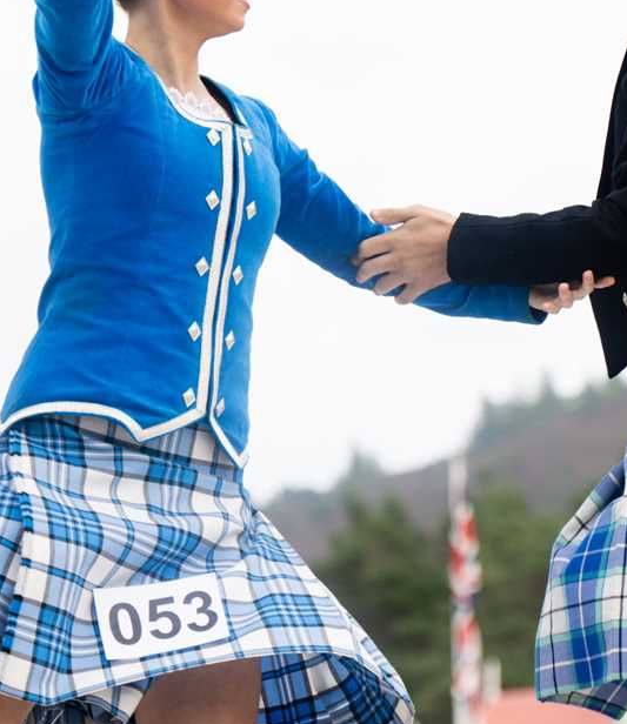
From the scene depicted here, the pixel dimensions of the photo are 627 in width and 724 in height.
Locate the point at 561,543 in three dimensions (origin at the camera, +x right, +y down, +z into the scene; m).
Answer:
(0.40, 0.29, 3.84)

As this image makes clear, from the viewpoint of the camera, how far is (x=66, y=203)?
421cm

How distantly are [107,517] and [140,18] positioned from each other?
3.37 ft

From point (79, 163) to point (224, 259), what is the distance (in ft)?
1.01

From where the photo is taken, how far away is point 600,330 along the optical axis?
13.9ft

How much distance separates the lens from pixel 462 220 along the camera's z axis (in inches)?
165

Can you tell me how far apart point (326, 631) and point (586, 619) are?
1.67ft

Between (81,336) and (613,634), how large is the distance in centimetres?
109

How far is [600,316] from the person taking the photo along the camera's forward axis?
13.9ft

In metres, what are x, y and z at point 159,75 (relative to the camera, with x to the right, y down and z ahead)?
(-0.28, -0.53, 4.41)

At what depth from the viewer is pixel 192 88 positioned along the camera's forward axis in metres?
4.44

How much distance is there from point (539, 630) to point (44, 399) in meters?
0.94

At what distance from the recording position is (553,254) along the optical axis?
3.98 m

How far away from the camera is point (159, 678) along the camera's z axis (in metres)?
4.11

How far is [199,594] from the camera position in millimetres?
3902

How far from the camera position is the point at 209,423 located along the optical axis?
4.14m

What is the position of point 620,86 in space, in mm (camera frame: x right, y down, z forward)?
(550, -494, 4254)

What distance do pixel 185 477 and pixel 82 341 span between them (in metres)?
0.29
